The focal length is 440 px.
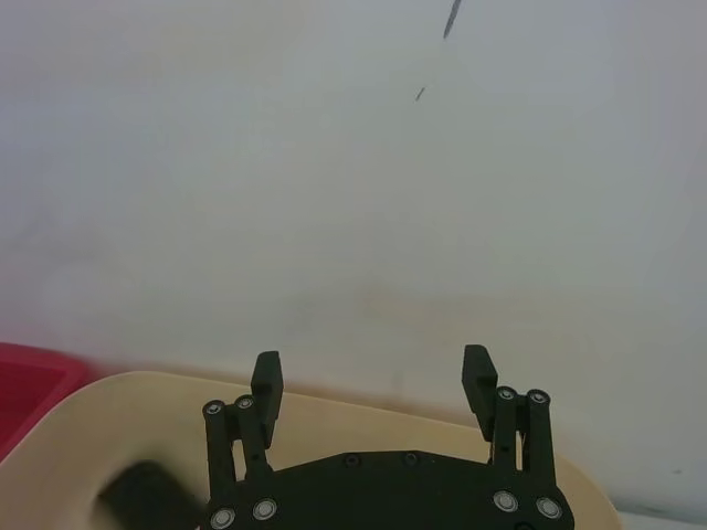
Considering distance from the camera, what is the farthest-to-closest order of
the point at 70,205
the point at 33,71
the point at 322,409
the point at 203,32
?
the point at 322,409 → the point at 70,205 → the point at 33,71 → the point at 203,32

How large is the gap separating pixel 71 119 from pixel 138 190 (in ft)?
0.149

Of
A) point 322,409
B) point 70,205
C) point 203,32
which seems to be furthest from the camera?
point 322,409

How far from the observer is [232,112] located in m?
0.204

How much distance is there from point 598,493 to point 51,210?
0.369m

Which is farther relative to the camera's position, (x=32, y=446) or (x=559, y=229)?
(x=32, y=446)

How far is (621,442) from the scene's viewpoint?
0.283m

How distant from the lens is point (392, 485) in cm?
10.2

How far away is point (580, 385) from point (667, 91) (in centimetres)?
17.2

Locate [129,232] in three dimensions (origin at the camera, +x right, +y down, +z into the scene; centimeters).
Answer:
(-13.3, -1.9, 25.5)

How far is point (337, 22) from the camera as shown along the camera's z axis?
175 mm

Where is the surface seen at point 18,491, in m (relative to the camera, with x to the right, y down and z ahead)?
(-0.197, 0.133, 0.252)

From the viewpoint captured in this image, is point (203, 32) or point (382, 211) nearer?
point (203, 32)

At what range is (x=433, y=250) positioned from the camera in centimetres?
23.0

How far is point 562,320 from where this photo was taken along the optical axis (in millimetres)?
237

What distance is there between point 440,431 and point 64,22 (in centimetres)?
29.7

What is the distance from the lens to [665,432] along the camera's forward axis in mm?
270

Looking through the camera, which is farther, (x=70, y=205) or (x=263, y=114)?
(x=70, y=205)

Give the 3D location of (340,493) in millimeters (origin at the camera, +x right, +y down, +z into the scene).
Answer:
(-3, 53, 100)

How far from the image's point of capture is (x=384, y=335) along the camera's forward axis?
271 mm

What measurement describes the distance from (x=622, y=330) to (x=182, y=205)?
0.817ft

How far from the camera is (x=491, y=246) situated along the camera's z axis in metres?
0.222

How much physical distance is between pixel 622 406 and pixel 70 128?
0.351 m
